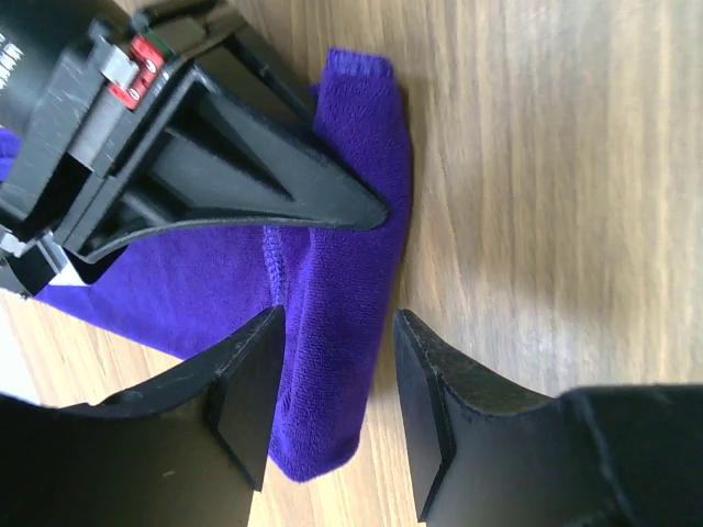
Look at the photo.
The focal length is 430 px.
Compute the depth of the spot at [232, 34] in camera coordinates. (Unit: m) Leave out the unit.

0.142

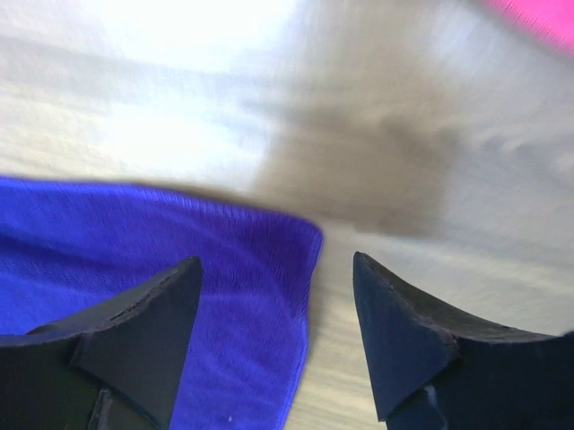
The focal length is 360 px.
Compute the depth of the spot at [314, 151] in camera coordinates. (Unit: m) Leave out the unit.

0.151

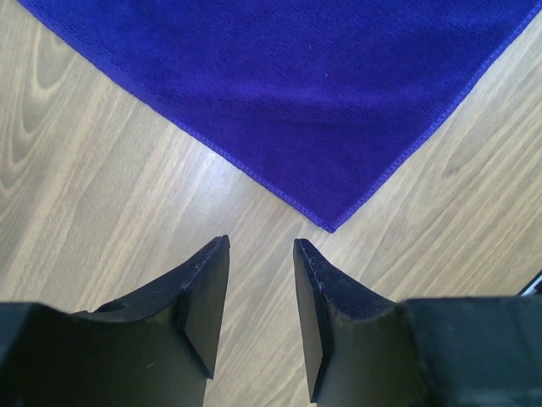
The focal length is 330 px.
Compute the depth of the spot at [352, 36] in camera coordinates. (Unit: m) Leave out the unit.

0.216

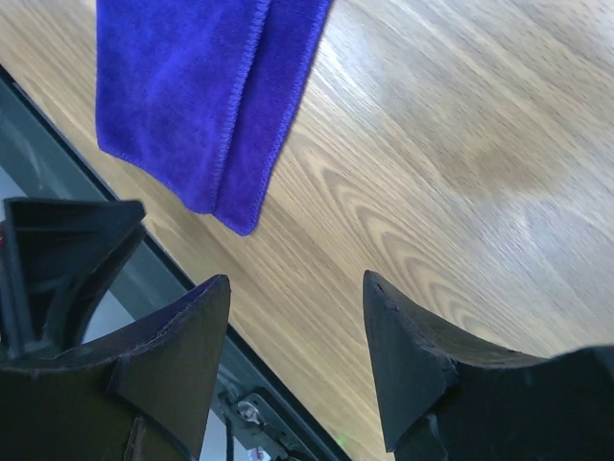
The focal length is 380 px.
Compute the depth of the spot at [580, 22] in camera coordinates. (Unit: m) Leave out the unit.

0.138

